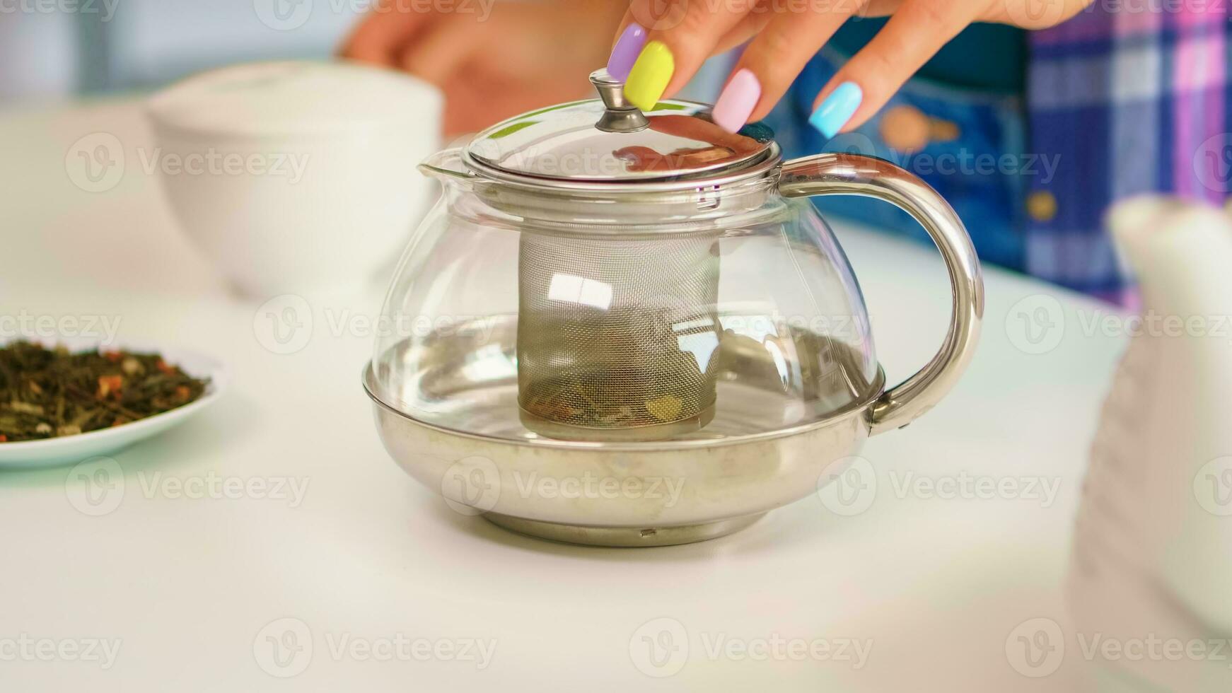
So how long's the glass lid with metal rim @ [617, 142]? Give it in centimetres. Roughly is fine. 9 cm
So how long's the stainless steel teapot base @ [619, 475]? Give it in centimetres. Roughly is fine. 14 cm
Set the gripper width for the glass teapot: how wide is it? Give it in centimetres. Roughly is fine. 18 cm
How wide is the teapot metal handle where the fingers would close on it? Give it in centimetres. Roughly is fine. 6 cm
